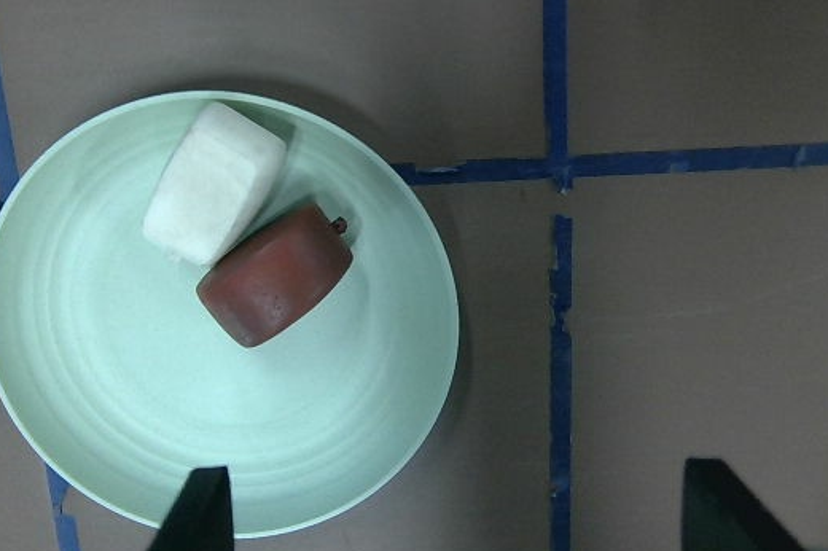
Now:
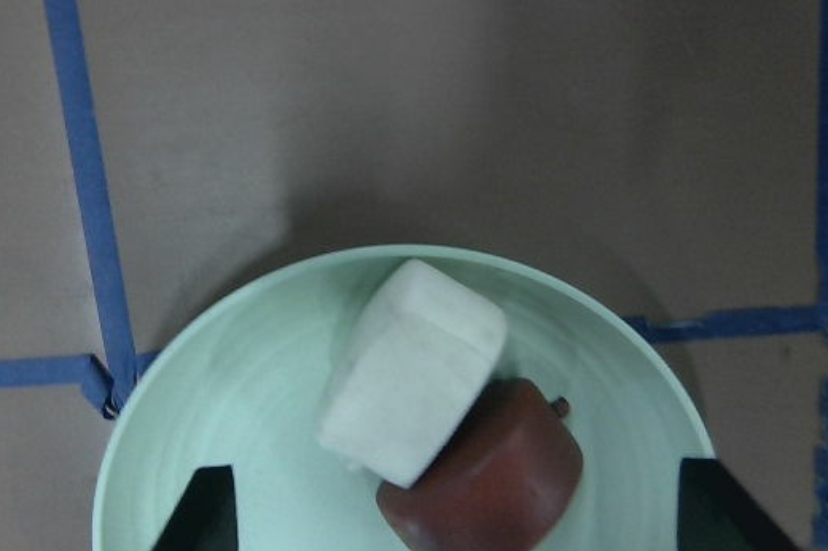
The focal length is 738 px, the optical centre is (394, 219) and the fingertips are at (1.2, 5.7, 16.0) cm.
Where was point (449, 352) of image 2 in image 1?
[229, 160]
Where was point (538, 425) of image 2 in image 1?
[311, 227]
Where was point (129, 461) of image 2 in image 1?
[9, 256]
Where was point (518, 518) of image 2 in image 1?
[290, 289]
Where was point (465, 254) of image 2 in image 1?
[255, 99]
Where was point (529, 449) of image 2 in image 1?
[301, 242]
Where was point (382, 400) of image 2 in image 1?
[184, 198]
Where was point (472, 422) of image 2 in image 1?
[265, 227]
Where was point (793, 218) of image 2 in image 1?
[526, 90]
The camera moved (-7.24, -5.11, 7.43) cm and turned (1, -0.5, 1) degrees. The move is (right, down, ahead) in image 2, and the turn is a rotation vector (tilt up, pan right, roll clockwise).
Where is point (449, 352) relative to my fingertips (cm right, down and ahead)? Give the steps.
Match in image 1: (229, 160)
Lens distortion: small
Without the rotation = (229, 160) rotated by (-1, 0.5, -1) degrees = (235, 176)
Shift in x = 235 - 449 = -214 px
Pixels from centre = 235 - 394 = -159 px
Depth = (focal length · move right - pixels from centre · move ahead) / shift = (738 · (-7.24) - (-159) · 7.43) / (-214) = (-5343.12 - (-1181.37)) / (-214) = -4161.75 / (-214) = 19.4 cm
Right of the camera = (x - centre x) · depth / focal length = (449 - 394) · 19.4 / 738 = 1.4 cm
Down from the camera = (y - centre y) · depth / focal length = (352 - 219) · 19.4 / 738 = 3.5 cm
Offset = (right, down, depth) - fingertips = (1.4, 3.5, 19.4) - (1.2, 5.7, 16.0) = (0.2, -2.2, 3.4) cm
If I closed now, would that point be between the fingertips? no
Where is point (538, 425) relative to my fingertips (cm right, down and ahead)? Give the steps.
Match in image 1: (311, 227)
Lens distortion: small
Without the rotation = (311, 227) rotated by (-1, 0.5, -1) degrees = (318, 241)
Shift in x = 318 - 538 = -220 px
Pixels from centre = 318 - 394 = -76 px
Depth = (focal length · move right - pixels from centre · move ahead) / shift = (738 · (-7.24) - (-76) · 7.43) / (-220) = (-5343.12 - (-564.68)) / (-220) = -4778.44 / (-220) = 21.7 cm
Right of the camera = (x - centre x) · depth / focal length = (538 - 394) · 21.7 / 738 = 4.2 cm
Down from the camera = (y - centre y) · depth / focal length = (425 - 219) · 21.7 / 738 = 6.1 cm
Offset = (right, down, depth) - fingertips = (4.2, 6.1, 21.7) - (1.2, 5.7, 16.0) = (3.0, 0.4, 5.7) cm
If I closed now, would that point be between the fingertips? no
